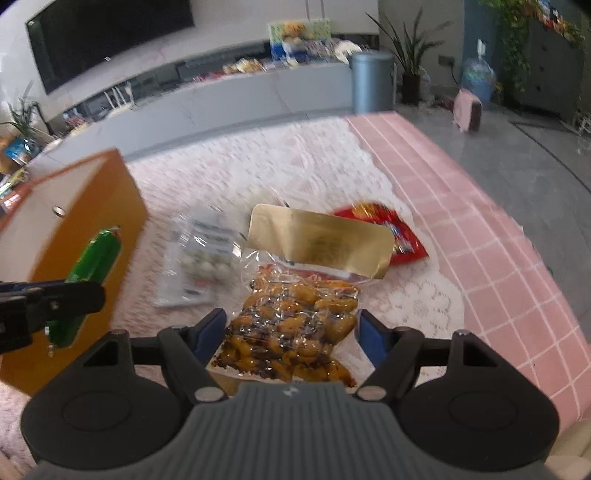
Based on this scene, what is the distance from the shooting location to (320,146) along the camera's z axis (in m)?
0.44

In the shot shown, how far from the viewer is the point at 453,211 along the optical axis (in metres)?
0.30

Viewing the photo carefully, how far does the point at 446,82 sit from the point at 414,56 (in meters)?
0.55

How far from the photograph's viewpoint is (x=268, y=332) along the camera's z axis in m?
0.12

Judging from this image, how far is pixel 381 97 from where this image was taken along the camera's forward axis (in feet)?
4.42

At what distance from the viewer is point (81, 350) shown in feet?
0.63

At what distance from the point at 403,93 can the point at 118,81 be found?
77.64 inches

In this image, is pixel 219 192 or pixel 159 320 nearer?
pixel 159 320

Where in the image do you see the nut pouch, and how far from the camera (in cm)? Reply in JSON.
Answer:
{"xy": [296, 324], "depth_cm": 12.0}

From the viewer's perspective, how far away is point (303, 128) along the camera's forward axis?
495 millimetres

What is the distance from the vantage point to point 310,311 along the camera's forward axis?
124mm

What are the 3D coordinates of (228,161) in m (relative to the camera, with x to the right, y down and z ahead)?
(-0.106, -0.146, 0.439)

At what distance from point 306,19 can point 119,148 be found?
148.5 cm

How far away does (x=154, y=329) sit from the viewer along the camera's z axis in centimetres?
24.3

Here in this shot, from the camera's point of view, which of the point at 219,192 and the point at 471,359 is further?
the point at 219,192

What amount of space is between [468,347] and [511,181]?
138.4cm

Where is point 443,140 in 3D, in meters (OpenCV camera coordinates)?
(0.817, -0.587, 1.248)

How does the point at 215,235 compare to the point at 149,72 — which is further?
the point at 149,72
